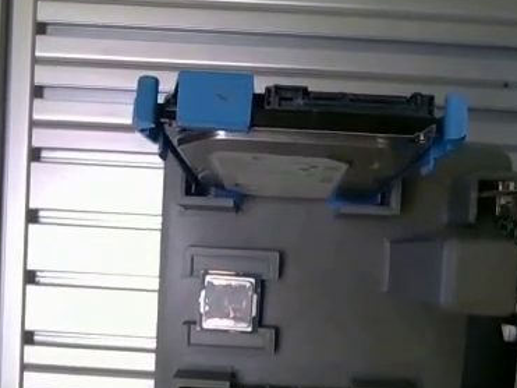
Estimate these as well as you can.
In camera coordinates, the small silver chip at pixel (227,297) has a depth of 33.4 cm.
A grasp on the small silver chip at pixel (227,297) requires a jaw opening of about 3.5 cm.
